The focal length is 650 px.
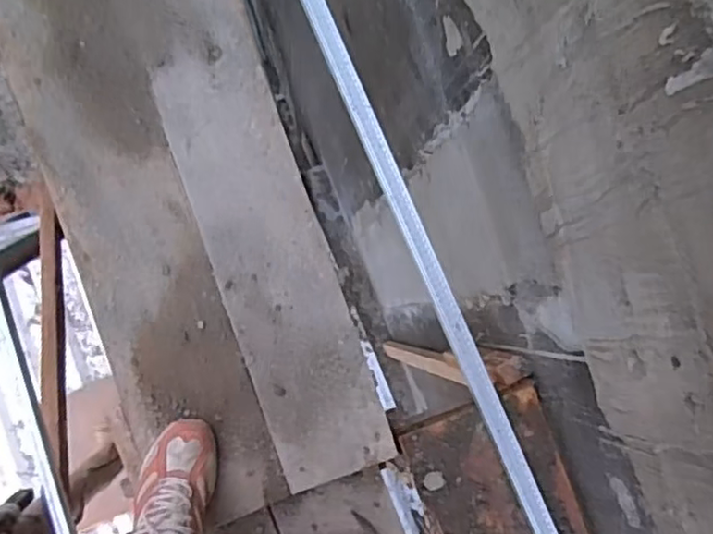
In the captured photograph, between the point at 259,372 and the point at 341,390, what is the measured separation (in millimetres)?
136

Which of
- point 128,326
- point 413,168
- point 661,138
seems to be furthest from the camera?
point 413,168

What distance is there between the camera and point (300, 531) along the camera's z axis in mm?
1084

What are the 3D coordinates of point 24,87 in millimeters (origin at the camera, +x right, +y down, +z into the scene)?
(-532, -289, 1061)

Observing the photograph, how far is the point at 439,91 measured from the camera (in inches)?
45.04

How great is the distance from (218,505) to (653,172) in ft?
2.679

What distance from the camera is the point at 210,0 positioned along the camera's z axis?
3.618 ft

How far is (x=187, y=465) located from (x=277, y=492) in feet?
0.538

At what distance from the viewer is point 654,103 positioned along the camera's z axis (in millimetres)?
519

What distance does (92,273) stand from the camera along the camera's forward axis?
1043 millimetres

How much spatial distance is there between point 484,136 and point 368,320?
1.854m

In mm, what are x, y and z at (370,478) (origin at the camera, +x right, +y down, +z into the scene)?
(24, 355, 1085)

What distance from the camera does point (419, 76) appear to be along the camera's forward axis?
4.006 feet

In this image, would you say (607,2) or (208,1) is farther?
(208,1)

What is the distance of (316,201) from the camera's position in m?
2.968

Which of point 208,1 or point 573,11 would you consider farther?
point 208,1

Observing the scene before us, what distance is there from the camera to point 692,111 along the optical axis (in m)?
0.484

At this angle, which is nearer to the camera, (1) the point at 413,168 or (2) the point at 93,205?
(2) the point at 93,205

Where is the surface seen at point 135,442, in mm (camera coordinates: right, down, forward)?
(-346, 275, 1029)

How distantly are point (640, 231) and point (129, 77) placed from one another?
84.0cm

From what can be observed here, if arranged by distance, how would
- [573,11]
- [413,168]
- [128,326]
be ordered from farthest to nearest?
[413,168] → [128,326] → [573,11]

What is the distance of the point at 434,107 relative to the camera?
1200 millimetres

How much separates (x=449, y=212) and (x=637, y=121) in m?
0.781
